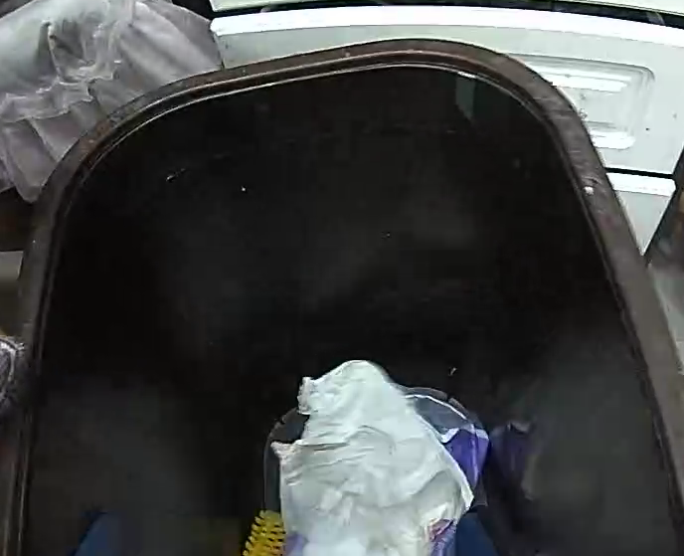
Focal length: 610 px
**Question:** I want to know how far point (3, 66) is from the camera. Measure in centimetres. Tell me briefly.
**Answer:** Point (3, 66) lies at roughly 48.2 centimetres from the camera.

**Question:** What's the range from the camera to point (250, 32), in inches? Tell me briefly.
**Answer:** In this image, the depth of point (250, 32) is roughly 19.1 inches.

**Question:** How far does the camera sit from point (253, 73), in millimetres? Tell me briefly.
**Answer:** The camera is separated from point (253, 73) by 251 millimetres.

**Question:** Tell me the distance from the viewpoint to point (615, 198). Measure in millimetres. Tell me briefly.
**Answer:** Measured from the camera, point (615, 198) is 189 millimetres away.

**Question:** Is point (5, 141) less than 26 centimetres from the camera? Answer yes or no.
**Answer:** No

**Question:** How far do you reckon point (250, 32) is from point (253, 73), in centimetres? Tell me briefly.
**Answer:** The direct distance between point (250, 32) and point (253, 73) works out to 26.5 centimetres.

